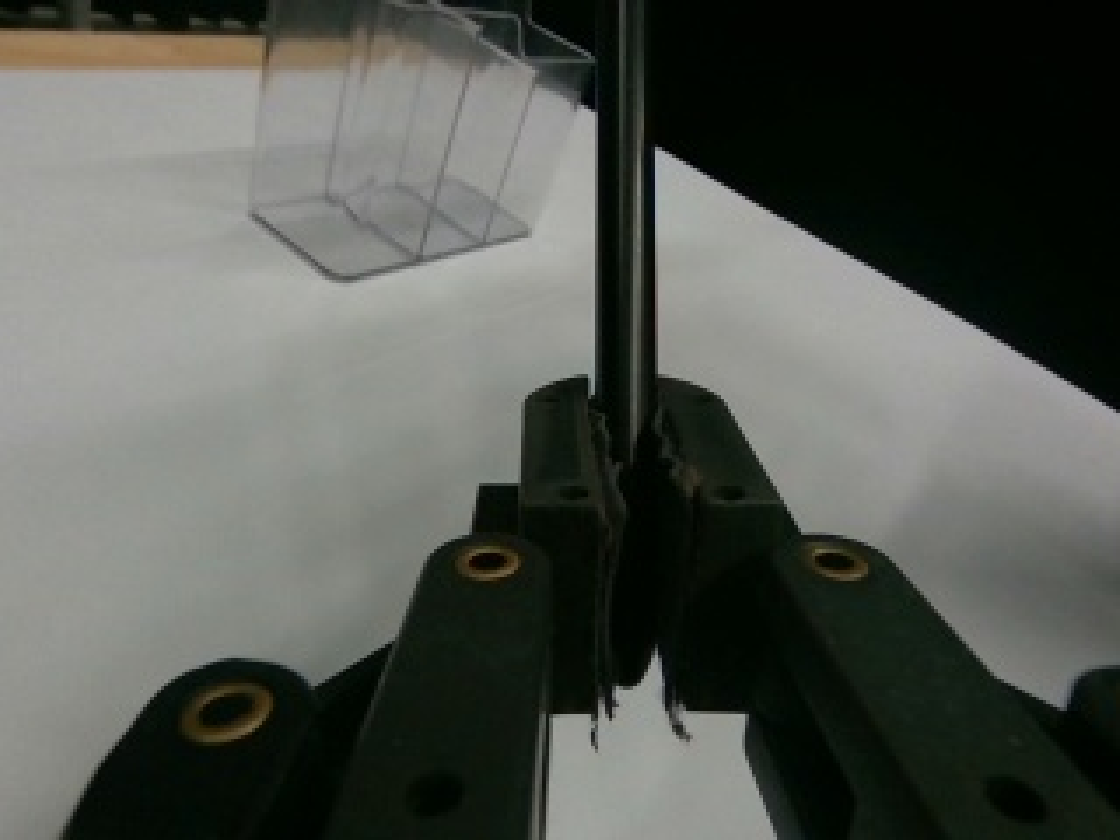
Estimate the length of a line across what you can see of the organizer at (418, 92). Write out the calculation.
Actual span ≈ 12.9 cm
Opposite edges: (260, 140), (561, 140)
Span in pixels = 561 - 260 = 301 px
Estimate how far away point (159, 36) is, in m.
0.47
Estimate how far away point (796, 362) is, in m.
0.36
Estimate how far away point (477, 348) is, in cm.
28.6
